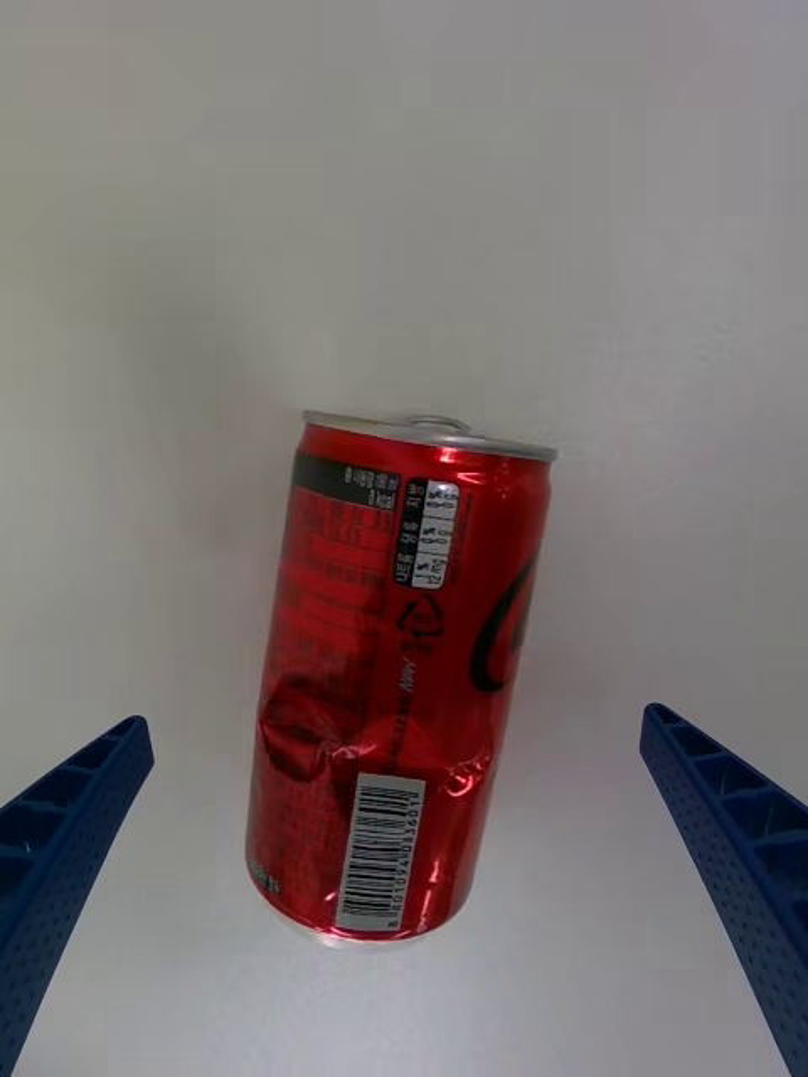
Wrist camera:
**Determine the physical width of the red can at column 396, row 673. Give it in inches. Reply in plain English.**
I'd say 2.0 inches.

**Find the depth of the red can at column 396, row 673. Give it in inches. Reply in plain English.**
The depth is 4.7 inches.

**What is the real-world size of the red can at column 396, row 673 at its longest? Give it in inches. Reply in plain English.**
It measures roughly 4.5 inches.

